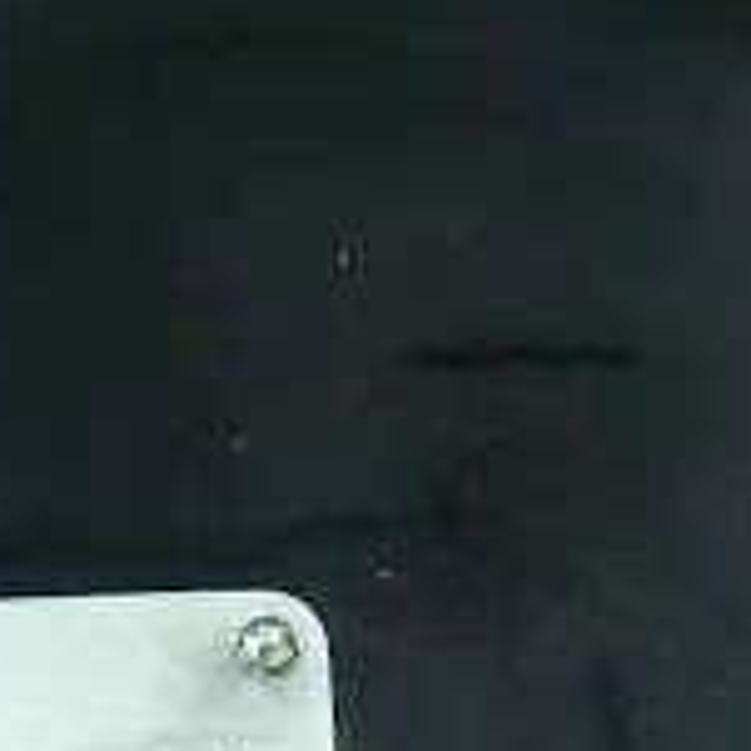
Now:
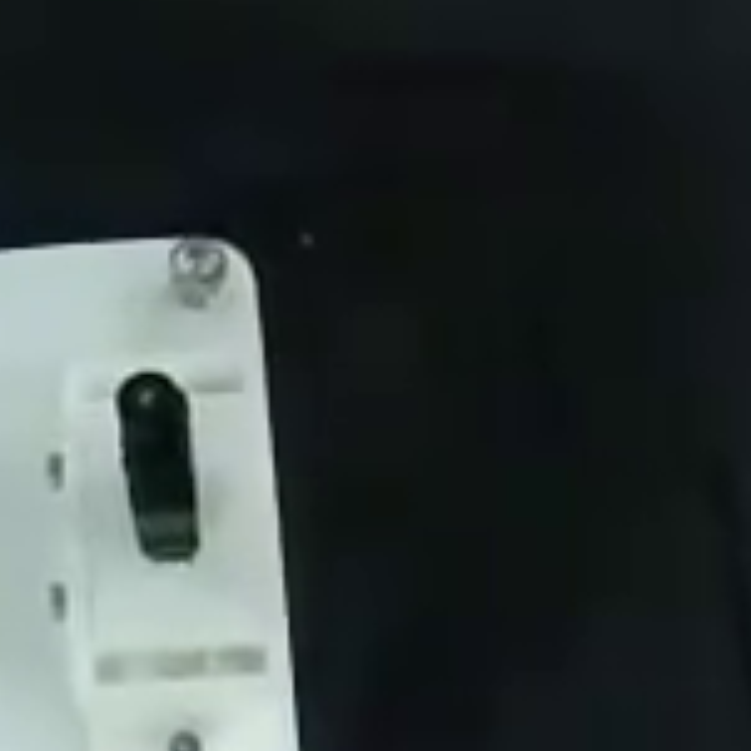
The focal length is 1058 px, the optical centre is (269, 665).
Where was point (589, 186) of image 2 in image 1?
[686, 503]
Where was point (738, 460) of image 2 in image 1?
out of view
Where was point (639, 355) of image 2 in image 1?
[727, 714]
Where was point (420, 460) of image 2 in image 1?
out of view
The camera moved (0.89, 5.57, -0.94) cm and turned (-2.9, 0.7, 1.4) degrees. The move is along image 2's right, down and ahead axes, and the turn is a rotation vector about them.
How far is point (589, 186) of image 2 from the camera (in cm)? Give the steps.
Match in image 1: (686, 503)
Lens distortion: too large to triangulate
Estimated depth ≈ 18.9 cm
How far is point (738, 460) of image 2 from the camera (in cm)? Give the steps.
Match in image 1: out of view, so can't triangulate
Estimated depth ≈ 17.9 cm
